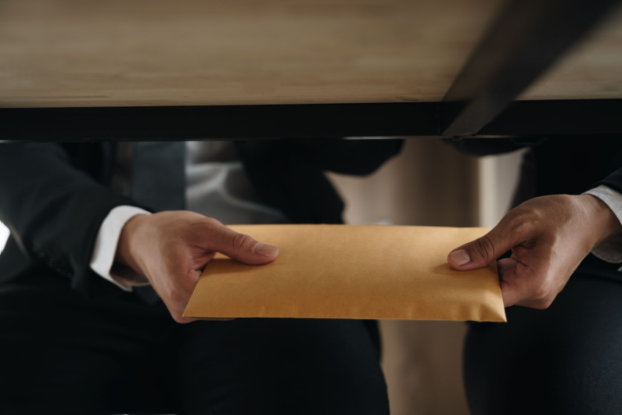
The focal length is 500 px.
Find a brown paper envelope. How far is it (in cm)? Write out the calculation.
Position in the image: (350, 277)
Endpoints: (200, 279), (496, 274)
Span in the image = sqrt((496 - 200)^2 + (279 - 274)^2) = 296 px
True span ≈ 24.0 cm
Distance = focal length * true span / span in the image = 500 * 24.0 / 296 = 40.5 cm
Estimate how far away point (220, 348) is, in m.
0.54
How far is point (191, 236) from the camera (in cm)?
46.2
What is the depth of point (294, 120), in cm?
39.4
